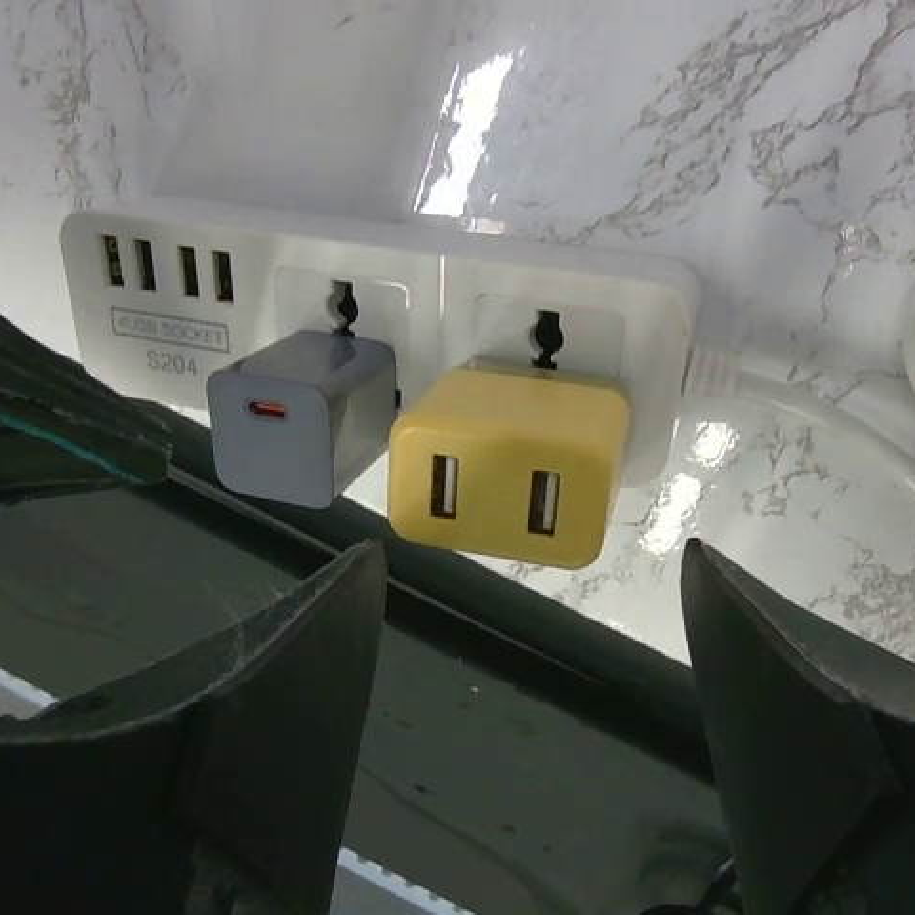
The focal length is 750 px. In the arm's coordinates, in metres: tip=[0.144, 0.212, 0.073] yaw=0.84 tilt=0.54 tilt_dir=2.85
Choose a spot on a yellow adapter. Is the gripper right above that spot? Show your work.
Yellow adapter: pixel (508, 456)
Going straight down, the gripper lands at: (589, 451)
Offset right in the image ~ -0.001 m
Offset up in the image ~ 0.028 m
Image right, in the arm's axes = (cos(yaw), sin(yaw)) = (cos(0.84), sin(0.84)) = (0.667, 0.745)
Image up, in the arm's axes = (-sin(yaw), cos(yaw)) = (-0.745, 0.667)
Move = offset right * image right + offset up * image up = -0.001 * (0.667, 0.745) + 0.028 * (-0.745, 0.667) = (-0.022, 0.018) m
Target = tip + move = (0.144, 0.212) + (-0.022, 0.018) = (0.122, 0.230) m
Length of the move = sqrt((-0.022)**2 + 0.018**2) = 0.028 m
Lined up (within 0.02 m)? 0.028 >= 0.02, so no
